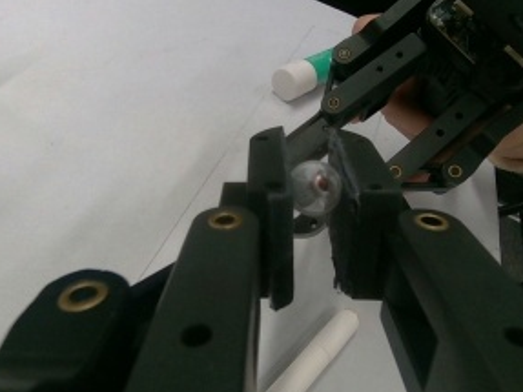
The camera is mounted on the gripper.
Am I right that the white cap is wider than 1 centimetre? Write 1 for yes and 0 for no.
1

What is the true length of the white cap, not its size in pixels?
About 3.5 centimetres.

